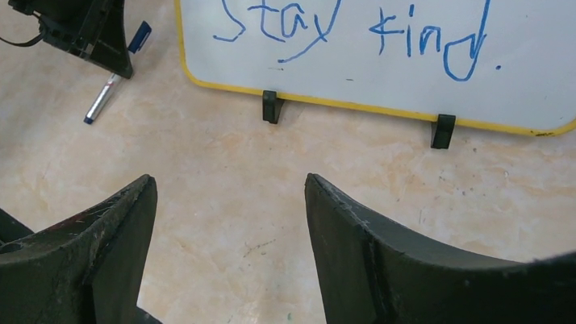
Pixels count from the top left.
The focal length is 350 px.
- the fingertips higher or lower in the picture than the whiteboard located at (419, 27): lower
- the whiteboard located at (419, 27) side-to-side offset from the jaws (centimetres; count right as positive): 15
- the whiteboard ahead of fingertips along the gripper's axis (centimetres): 16
